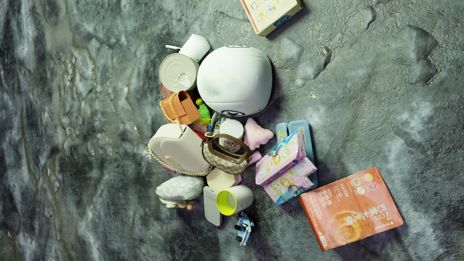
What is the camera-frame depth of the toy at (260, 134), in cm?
106.7
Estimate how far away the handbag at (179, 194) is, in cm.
122.6
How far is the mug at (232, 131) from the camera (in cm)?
109.1
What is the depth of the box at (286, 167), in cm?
96.5
